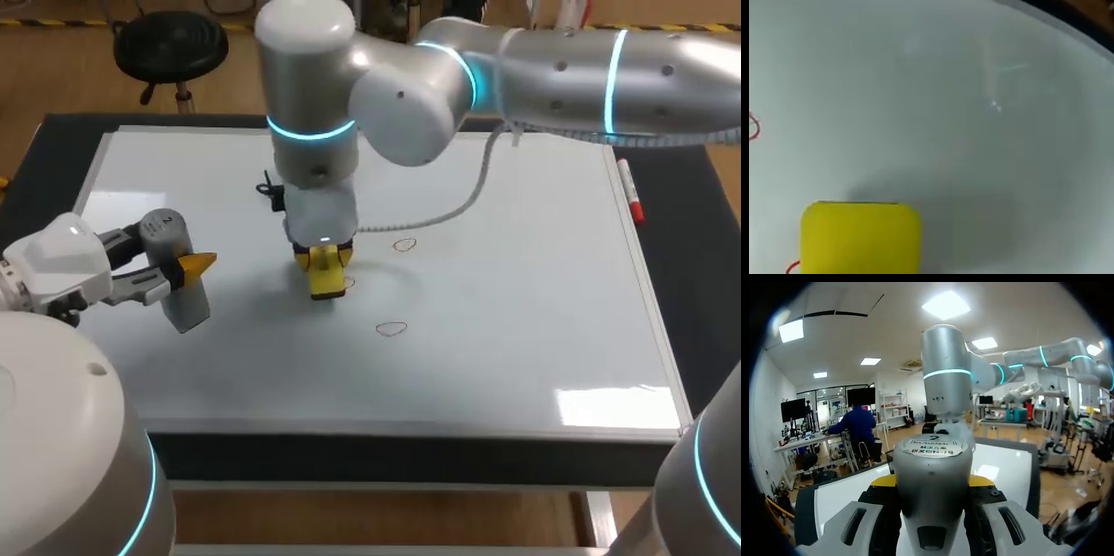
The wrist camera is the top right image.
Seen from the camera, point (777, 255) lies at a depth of 0.128 m.
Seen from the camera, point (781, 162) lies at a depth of 0.140 m.
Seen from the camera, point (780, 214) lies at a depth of 0.134 m.
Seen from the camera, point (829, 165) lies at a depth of 0.148 m.
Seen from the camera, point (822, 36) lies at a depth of 0.165 m.
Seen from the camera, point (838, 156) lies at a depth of 0.150 m.
